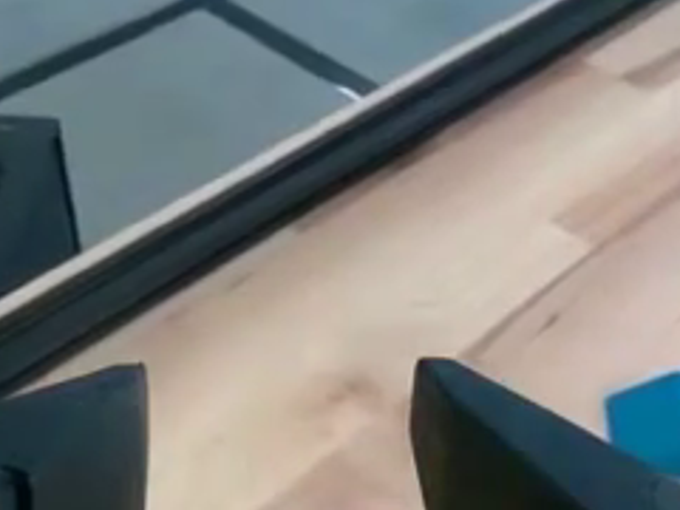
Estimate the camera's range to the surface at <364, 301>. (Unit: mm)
Estimated at 380 millimetres.
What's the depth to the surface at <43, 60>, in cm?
Close to 208 centimetres.
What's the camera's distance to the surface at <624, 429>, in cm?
That's 34 centimetres.
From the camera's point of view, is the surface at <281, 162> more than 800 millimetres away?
no
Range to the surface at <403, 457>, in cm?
33 centimetres.
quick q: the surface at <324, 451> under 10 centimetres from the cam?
no
